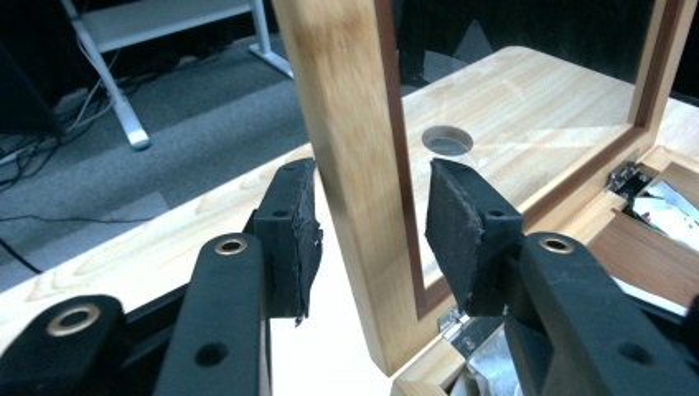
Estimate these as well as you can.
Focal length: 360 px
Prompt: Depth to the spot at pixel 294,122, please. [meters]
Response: 1.500

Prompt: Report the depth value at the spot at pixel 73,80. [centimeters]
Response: 158.4

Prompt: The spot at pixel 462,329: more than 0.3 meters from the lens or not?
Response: no

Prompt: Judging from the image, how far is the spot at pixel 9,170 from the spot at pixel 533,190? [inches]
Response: 69.4

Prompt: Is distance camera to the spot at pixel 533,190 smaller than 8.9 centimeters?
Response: no

